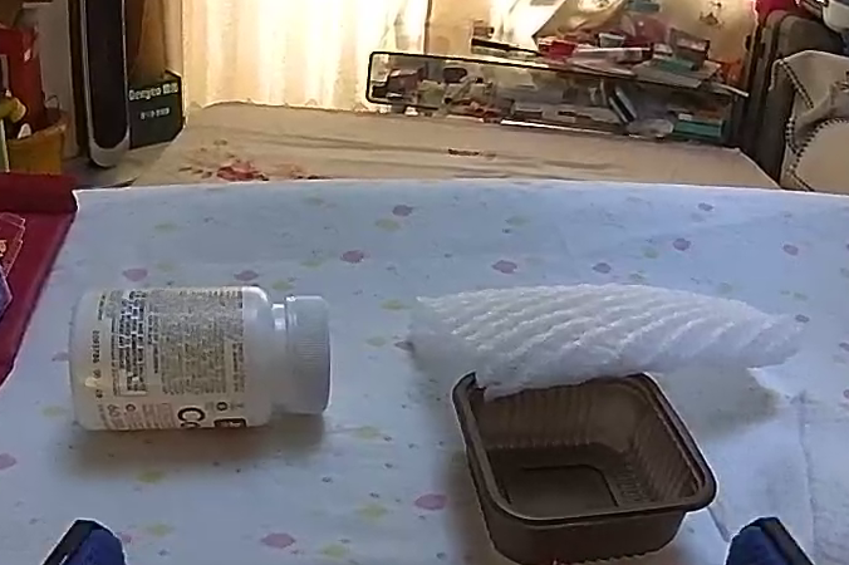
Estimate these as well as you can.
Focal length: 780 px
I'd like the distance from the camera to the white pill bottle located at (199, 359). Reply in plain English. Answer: Maybe 231 mm.
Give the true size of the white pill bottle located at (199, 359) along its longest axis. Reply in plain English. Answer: Around 83 mm, longest side.
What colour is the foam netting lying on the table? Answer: White.
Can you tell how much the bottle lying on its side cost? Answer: No, I can't tell its price.
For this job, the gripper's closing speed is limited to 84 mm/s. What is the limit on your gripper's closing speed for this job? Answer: My gripper's closing speed is limited to 84 mm/s.
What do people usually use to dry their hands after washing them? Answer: A towel.
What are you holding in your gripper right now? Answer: Nothing.
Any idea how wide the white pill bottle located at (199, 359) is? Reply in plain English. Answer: I'd estimate 46 mm.
